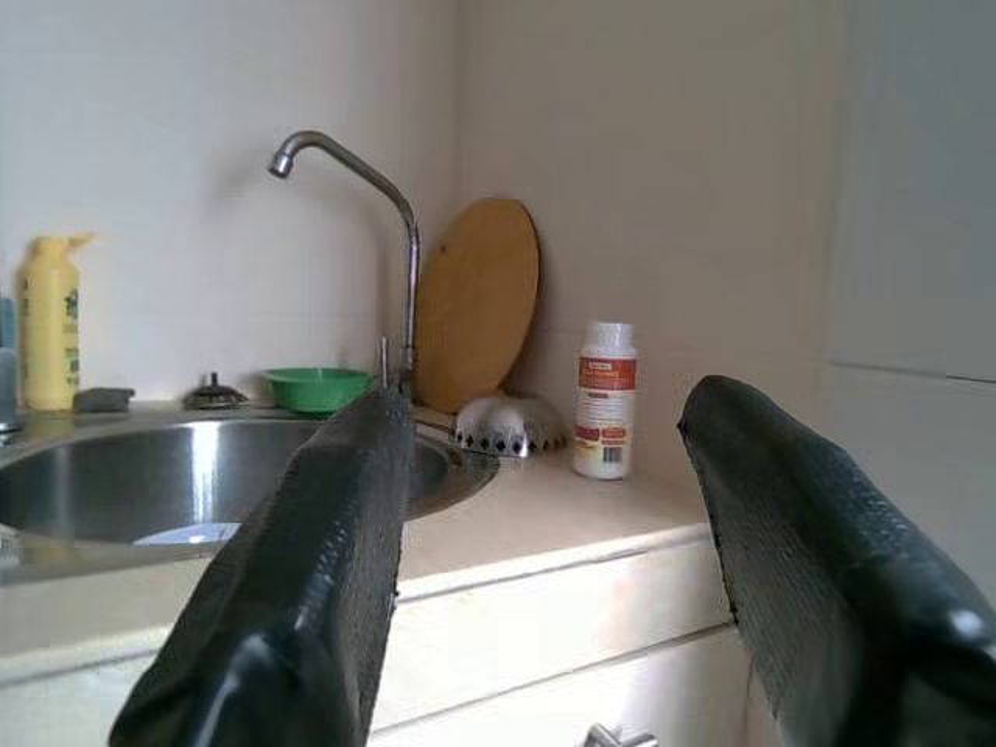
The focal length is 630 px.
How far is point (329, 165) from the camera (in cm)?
85.0
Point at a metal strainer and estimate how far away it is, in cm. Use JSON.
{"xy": [509, 425], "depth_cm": 61.1}
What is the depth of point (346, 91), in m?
0.849
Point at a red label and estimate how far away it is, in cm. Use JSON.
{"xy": [607, 372], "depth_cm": 52.3}
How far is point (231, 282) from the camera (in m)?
0.804
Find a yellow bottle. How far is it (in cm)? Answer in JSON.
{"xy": [50, 322], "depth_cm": 66.5}
